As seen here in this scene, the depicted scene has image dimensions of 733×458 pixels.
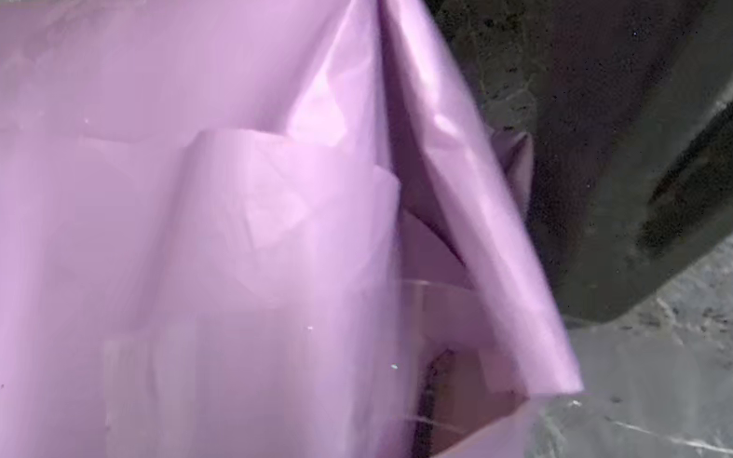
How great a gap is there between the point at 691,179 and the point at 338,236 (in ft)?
0.166

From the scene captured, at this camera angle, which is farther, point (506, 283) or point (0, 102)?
point (0, 102)

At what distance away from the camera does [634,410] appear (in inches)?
5.41

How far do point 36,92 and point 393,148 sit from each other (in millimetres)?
66

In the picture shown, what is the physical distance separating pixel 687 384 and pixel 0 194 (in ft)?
0.425

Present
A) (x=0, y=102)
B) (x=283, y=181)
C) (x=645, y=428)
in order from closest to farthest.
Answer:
(x=283, y=181), (x=0, y=102), (x=645, y=428)

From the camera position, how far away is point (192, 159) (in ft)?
0.277

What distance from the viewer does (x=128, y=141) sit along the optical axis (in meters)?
0.092

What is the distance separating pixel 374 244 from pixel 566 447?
75 mm

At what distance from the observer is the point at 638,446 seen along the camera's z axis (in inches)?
5.35

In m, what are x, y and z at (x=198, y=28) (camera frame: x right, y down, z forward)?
(-0.026, -0.029, 0.091)

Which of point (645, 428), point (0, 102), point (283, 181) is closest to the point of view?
point (283, 181)

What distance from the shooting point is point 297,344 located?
78 mm

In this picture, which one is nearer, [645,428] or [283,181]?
[283,181]

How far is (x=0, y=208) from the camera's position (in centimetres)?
10.1

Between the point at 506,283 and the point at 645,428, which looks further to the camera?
the point at 645,428

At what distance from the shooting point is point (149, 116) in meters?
0.092

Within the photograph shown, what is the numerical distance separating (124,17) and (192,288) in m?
0.048

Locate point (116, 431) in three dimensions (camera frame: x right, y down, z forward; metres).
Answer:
(-0.035, 0.026, 0.083)

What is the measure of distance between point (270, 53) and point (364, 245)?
0.028 m

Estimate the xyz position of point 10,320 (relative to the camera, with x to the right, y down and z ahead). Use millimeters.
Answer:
(-60, 15, 96)

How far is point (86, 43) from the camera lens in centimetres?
10.1

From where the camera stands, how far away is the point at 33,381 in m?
0.091
